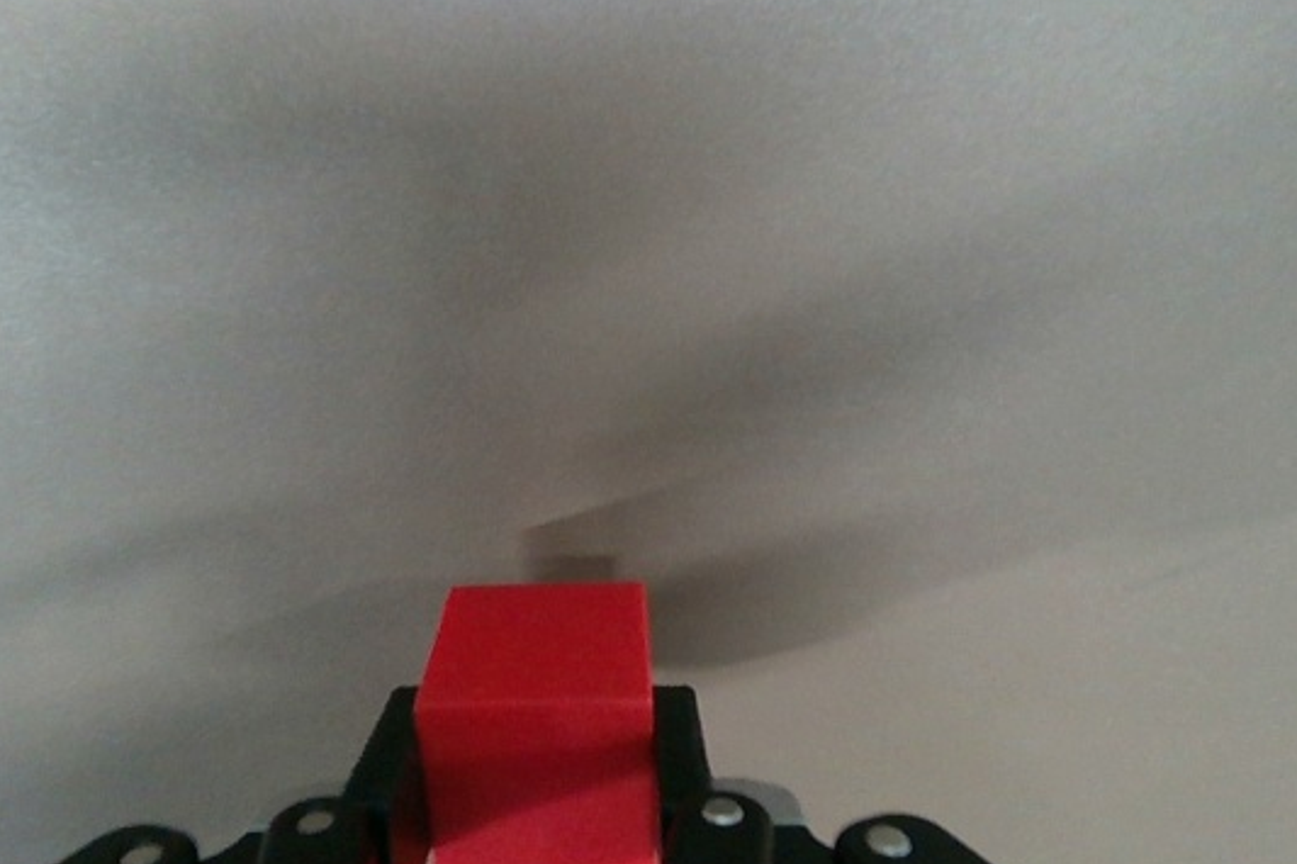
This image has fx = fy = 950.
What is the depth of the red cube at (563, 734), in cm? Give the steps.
Real size: about 3.4 cm
Endpoints: (419, 738), (650, 733)
Size in the image = sqrt((650 - 419)^2 + (738 - 733)^2) = 231 px
Distance = focal length * real size / size in the image = 950 * 3.4 / 231 = 14.0 cm
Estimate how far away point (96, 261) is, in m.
0.161
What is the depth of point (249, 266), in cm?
16.1
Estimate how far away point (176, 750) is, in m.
0.203
